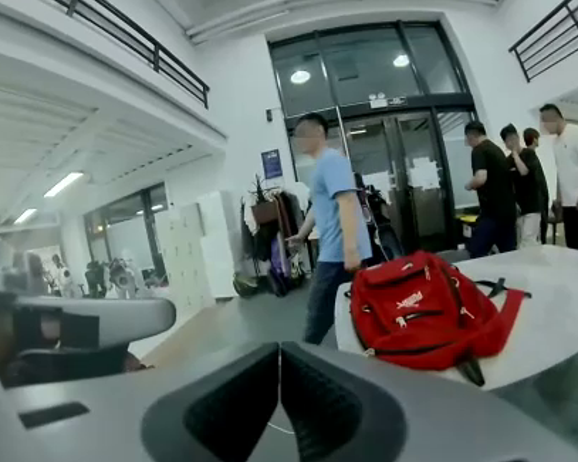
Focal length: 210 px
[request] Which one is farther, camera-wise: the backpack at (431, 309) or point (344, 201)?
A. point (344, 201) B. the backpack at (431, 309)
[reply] A. point (344, 201)
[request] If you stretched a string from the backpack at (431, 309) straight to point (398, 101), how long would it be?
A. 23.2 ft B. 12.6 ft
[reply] B. 12.6 ft
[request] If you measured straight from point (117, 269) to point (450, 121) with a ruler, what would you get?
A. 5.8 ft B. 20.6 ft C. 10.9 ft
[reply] B. 20.6 ft
